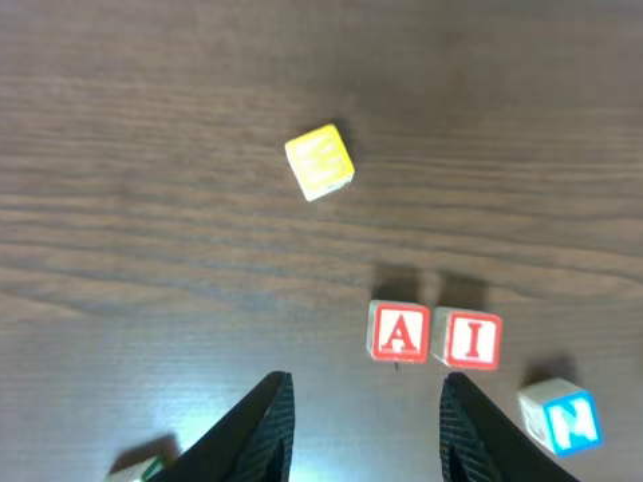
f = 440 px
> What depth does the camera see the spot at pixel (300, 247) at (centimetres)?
About 26.6 centimetres.
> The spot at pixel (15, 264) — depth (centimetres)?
About 26.4 centimetres.
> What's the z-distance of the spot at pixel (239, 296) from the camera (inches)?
About 10.4 inches.
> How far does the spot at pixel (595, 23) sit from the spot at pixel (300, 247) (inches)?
About 9.9 inches.
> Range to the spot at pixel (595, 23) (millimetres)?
About 278 millimetres.
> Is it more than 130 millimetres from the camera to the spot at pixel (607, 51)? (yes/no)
Yes.
